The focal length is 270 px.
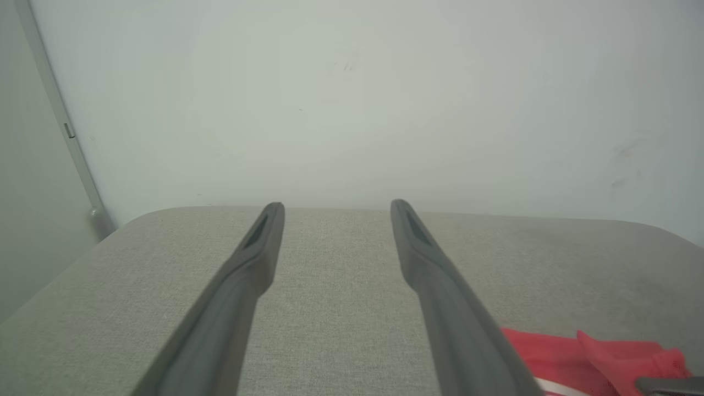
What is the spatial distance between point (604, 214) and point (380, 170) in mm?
670

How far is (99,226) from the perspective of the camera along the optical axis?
2.376ft

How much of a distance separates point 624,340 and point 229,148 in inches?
30.01

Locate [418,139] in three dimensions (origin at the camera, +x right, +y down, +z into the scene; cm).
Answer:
(16.6, -12.1, 65.3)

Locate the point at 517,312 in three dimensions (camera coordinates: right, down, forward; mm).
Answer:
(196, 144, 310)

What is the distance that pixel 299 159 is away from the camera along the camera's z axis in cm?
67.4

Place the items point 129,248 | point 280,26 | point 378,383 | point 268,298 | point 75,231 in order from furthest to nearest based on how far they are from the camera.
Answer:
point 75,231
point 280,26
point 129,248
point 268,298
point 378,383

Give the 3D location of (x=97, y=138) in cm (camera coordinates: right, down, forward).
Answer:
(-63.4, -12.8, 65.5)

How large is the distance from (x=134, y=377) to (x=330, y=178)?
1.721 feet

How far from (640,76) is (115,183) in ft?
4.401

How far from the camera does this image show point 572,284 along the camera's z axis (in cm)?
35.4

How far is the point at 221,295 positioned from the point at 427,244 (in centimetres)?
5.8

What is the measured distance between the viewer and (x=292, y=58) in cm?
57.7

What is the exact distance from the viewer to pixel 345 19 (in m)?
0.547

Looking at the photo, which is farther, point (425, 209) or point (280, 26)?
point (425, 209)

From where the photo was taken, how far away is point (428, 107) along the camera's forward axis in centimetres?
62.1

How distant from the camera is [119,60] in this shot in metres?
0.575

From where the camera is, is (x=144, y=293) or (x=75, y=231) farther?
(x=75, y=231)

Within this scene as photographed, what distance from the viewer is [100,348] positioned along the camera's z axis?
25.4 cm

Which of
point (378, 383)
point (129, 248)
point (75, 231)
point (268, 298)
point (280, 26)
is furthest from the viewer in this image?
point (75, 231)

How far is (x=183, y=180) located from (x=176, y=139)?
4.31 inches

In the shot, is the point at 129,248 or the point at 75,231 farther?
the point at 75,231

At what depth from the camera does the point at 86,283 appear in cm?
33.4
